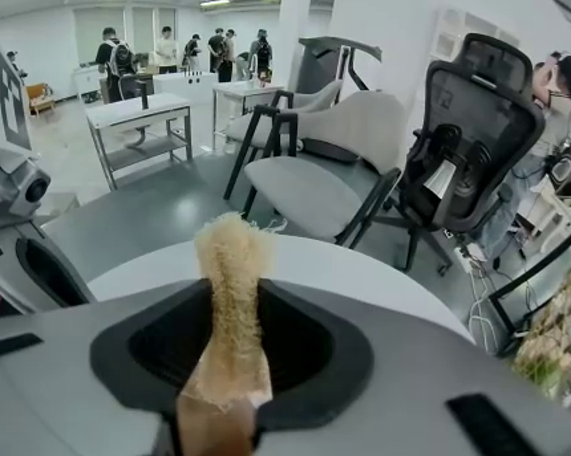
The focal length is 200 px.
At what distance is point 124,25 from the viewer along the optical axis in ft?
7.889

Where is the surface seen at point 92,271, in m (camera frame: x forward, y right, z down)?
(0.697, -0.891, 0.263)

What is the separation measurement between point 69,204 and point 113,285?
148.9cm

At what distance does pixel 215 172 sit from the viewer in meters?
1.390

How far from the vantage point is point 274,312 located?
0.099m

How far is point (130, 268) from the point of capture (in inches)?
6.90

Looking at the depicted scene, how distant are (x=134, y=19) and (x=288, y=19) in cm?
507.3

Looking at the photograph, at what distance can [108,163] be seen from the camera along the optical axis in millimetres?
906

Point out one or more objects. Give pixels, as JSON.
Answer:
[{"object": "black mesh office chair", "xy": [469, 149]}]

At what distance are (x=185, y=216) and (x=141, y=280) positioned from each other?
3.242 feet

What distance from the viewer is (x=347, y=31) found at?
186.4 cm

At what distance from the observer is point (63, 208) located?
849 mm

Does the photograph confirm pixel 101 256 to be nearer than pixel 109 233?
Yes

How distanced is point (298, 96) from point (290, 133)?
459 millimetres

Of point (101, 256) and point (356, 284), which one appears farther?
point (101, 256)

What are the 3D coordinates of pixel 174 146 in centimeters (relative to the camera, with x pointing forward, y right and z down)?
(128.2, -83.7, -60.9)

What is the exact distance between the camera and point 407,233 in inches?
53.89

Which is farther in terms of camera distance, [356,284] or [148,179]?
[148,179]
